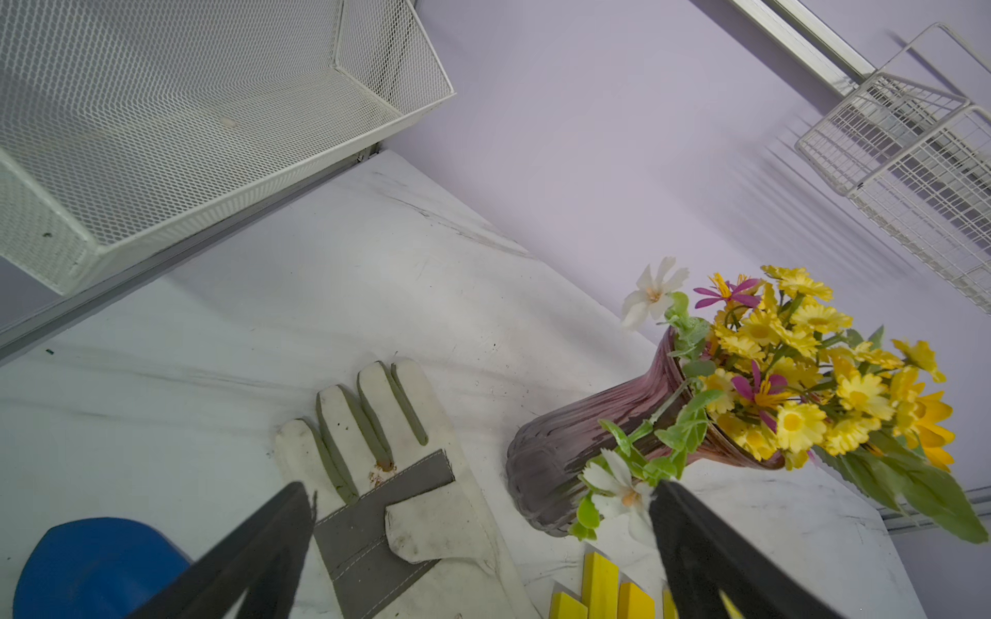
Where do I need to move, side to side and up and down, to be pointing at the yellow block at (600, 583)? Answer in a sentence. The alignment correction needed for the yellow block at (600, 583) in the gripper's own frame is 10.6 cm to the right and 27.8 cm down.
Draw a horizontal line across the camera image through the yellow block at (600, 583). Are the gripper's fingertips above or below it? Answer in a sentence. The gripper's fingertips appear above the yellow block at (600, 583) in the camera image.
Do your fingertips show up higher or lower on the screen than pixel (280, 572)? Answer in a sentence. The fingertips are higher in the photo.
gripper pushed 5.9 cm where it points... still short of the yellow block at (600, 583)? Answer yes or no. yes
